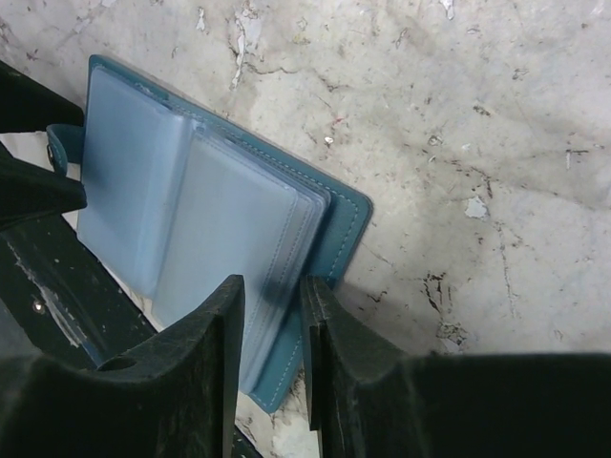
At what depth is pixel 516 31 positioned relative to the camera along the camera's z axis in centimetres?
10.7

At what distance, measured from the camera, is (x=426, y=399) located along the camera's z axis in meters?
0.03

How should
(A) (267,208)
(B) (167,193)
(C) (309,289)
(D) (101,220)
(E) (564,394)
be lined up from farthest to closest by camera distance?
(D) (101,220) → (B) (167,193) → (A) (267,208) → (C) (309,289) → (E) (564,394)

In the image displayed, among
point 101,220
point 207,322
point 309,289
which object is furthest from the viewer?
point 101,220

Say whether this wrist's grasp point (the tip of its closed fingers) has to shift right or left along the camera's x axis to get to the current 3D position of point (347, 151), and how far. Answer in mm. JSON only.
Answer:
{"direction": "right", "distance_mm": 25}

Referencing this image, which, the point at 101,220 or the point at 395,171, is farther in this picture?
the point at 101,220

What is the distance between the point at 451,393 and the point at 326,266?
0.381 ft

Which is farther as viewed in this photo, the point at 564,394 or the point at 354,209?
the point at 354,209

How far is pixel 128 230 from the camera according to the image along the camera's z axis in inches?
7.72

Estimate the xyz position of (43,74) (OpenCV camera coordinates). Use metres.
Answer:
(-0.153, -0.090, 0.235)

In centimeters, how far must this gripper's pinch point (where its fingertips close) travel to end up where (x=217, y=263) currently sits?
3.4

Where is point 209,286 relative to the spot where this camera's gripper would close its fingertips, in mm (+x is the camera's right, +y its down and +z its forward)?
(-30, 5, 27)

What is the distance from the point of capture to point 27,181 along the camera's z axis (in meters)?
0.17

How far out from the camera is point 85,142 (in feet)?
0.66

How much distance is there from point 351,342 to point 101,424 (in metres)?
0.05

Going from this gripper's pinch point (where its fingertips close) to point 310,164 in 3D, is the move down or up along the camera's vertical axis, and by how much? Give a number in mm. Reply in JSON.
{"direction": "up", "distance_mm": 42}

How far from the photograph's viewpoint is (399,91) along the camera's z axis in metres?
0.13

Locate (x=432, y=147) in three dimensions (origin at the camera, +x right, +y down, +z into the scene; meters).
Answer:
(0.038, -0.024, 0.124)

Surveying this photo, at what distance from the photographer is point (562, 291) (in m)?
0.11

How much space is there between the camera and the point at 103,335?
254mm

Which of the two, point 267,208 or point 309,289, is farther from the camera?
point 267,208

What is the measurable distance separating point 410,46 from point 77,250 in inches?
8.95

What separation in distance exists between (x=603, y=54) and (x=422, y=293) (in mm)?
78

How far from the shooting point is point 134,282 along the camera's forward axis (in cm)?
20.3

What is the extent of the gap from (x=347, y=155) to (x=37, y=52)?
209 mm

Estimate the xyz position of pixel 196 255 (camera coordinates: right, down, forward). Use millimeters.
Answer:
(-47, 11, 177)

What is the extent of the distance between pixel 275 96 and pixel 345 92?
28 mm
